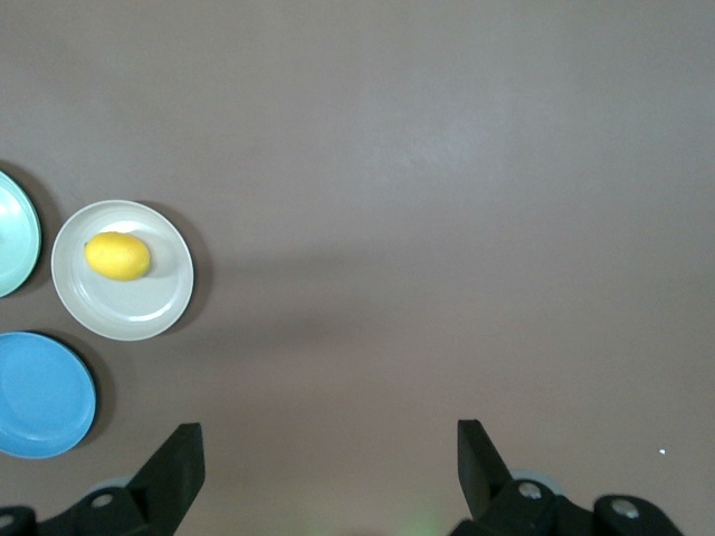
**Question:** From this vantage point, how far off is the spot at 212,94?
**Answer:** It's about 57.4 centimeters away.

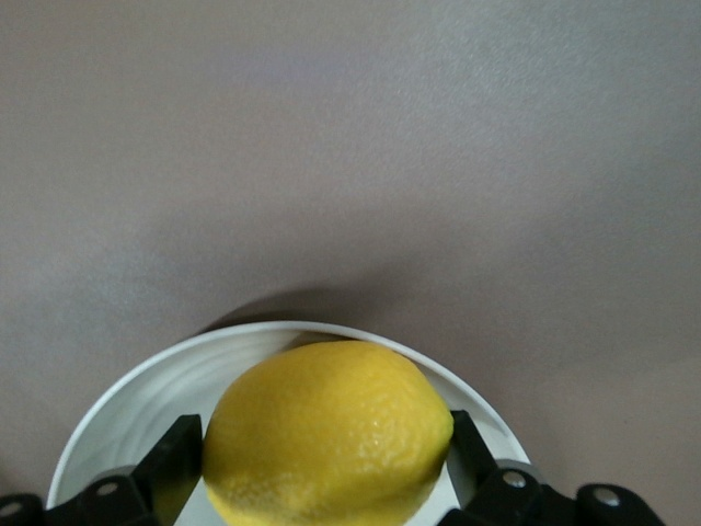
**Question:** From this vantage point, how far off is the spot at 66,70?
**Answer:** It's about 15.6 centimeters away.

